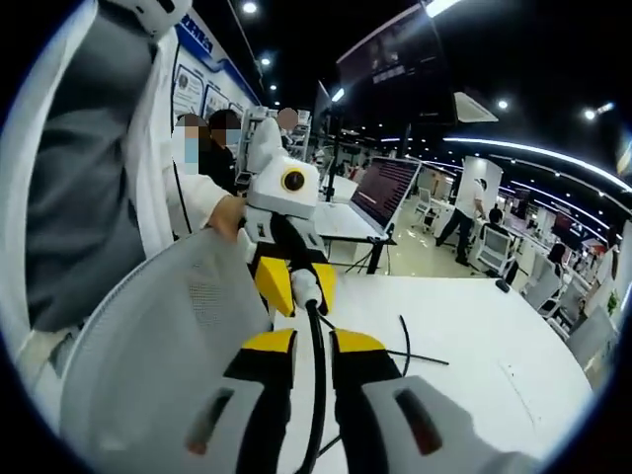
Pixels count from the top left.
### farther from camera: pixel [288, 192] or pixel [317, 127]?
Pixel [317, 127]

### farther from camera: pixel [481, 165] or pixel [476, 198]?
Pixel [481, 165]

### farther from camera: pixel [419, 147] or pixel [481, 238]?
Pixel [419, 147]

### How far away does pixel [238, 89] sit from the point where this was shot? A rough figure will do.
About 2.8 m

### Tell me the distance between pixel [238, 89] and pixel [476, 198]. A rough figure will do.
About 4.5 m

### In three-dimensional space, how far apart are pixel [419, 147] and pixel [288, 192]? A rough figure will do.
About 6.1 m

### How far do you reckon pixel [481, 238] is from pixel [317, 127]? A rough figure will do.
About 2.5 m

